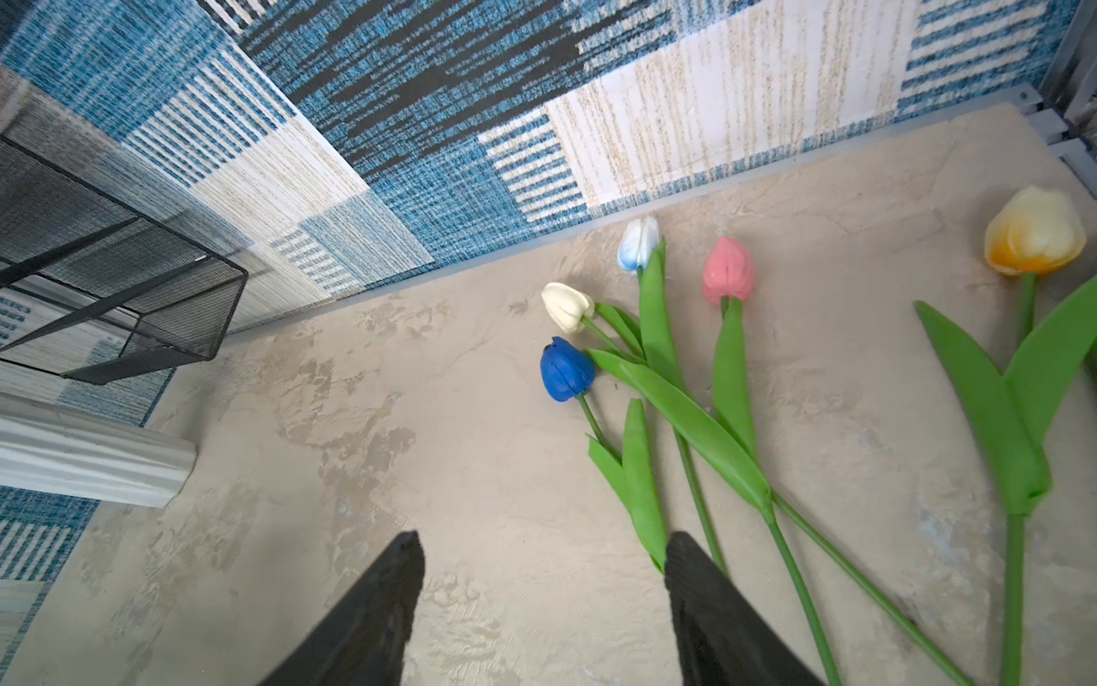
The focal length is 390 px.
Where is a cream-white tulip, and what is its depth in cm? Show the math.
Position in the image: (569, 306)
Edge pixels: (547, 284), (581, 319)
Size in pixels = √((581 - 547)² + (319 - 284)²) = 49 px
True size ≈ 3.9 cm
Distance = focal length · true size / size in pixels = 390 · 3.9 / 49 = 31.0 cm
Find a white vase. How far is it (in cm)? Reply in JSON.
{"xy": [85, 449], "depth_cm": 43.4}
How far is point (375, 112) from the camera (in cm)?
35.0
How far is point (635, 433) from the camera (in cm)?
24.9
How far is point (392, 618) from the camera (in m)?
0.078
